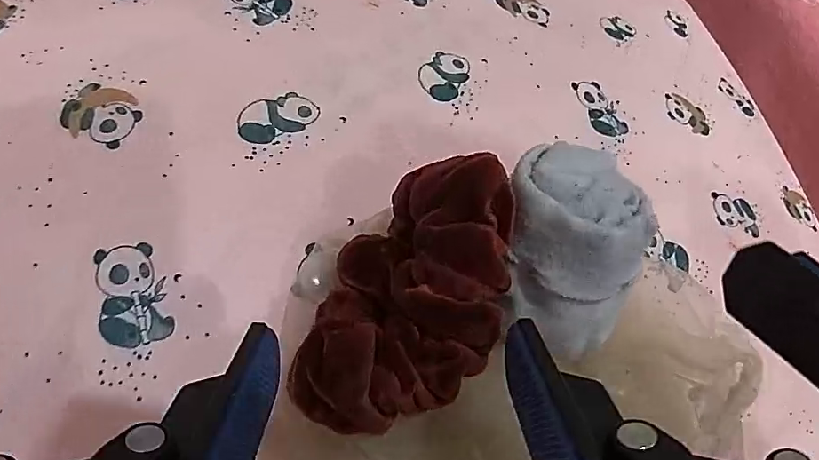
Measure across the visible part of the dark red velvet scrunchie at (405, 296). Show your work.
True size ~ 8.2 cm
Edges: (361, 435), (479, 152)
Size in the image = sqrt((479 - 361)**2 + (435 - 152)**2) = 307 px
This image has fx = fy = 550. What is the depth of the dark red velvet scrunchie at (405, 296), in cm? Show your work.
Depth = focal length * true size / size in the image = 550 * 8.2 / 307 = 14.7 cm
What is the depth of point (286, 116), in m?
0.212
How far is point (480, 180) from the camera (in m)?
0.142
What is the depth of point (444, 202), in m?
0.142
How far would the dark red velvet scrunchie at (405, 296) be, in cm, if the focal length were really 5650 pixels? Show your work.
Depth = focal length * true size / size in the image = 5650 * 8.2 / 307 = 150.9 cm
